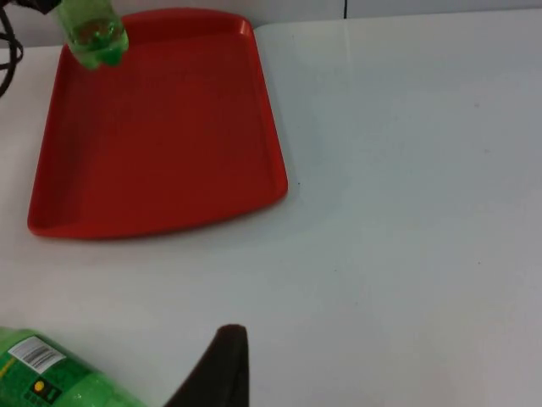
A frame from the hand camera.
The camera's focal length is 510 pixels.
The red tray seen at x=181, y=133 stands 0.029 metres high.
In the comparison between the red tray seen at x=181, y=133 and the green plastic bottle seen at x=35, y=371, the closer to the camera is the green plastic bottle.
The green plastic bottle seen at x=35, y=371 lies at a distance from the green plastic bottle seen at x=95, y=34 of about 0.319 metres.
